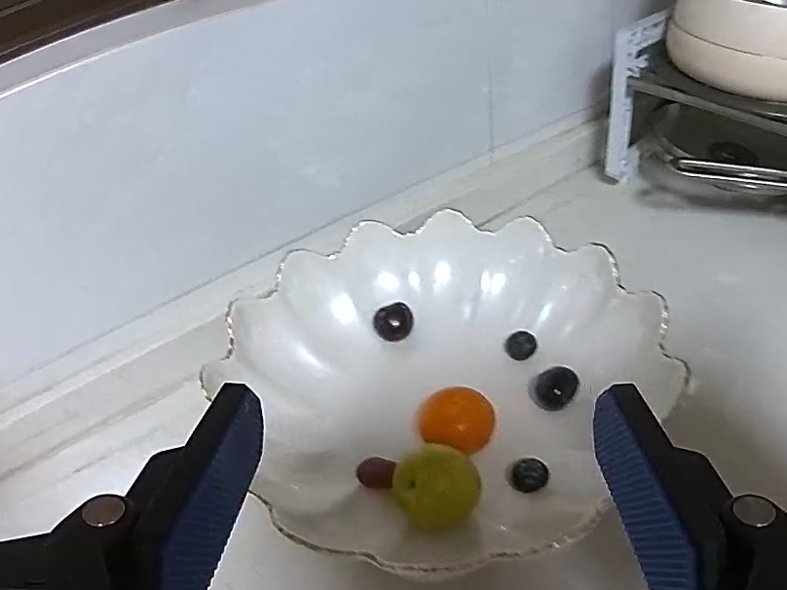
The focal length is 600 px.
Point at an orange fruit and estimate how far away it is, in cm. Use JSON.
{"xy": [457, 416], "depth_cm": 33.4}
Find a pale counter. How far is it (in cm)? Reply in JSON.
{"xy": [775, 453], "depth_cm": 32.5}
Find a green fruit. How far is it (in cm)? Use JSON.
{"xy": [436, 487], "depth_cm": 28.7}
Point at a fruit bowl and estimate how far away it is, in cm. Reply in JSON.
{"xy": [336, 286], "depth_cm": 43.3}
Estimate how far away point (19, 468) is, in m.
0.35
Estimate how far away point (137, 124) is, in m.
0.34
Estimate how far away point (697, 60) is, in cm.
48.0
